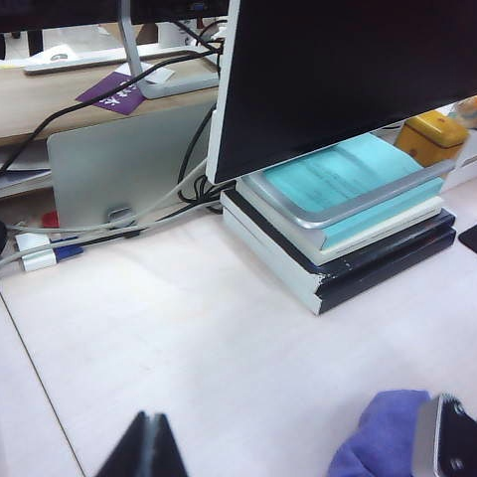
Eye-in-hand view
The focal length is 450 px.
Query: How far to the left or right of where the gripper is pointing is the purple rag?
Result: 16.6 cm right.
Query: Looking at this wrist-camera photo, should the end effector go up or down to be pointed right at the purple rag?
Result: I'd say down.
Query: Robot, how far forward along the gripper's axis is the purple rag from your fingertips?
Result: 19.2 cm more.
